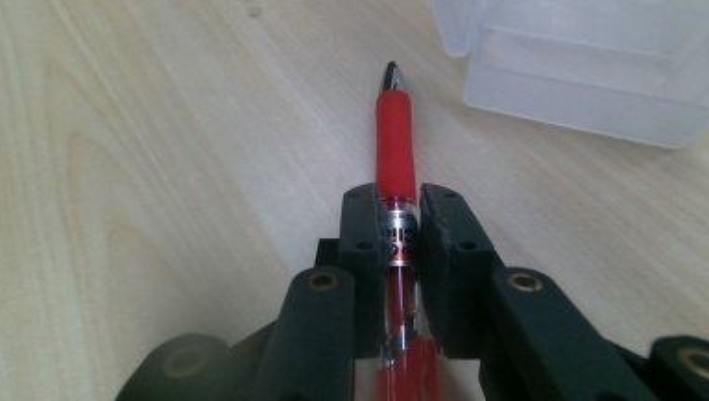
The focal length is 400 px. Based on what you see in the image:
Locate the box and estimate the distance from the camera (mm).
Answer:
(599,54), 144 mm

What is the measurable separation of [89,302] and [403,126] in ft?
0.339

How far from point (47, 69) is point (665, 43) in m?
0.237

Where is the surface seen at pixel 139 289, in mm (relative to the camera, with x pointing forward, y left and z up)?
(114, 61, -25)

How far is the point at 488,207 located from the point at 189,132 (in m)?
0.103

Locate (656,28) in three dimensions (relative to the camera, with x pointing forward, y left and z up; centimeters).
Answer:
(14.9, -11.5, 6.6)

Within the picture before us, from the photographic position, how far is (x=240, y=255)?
0.117 meters

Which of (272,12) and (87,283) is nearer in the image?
(87,283)

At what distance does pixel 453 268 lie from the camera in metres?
0.074

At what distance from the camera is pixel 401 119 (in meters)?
0.124

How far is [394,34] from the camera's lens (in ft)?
0.509

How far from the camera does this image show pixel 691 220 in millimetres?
113

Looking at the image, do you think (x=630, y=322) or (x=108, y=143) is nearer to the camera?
(x=630, y=322)

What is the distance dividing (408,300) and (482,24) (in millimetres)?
118

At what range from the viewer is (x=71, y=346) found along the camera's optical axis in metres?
0.108

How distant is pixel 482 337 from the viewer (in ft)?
0.250

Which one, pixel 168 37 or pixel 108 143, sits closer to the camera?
pixel 108 143

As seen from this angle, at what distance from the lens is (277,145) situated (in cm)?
13.4
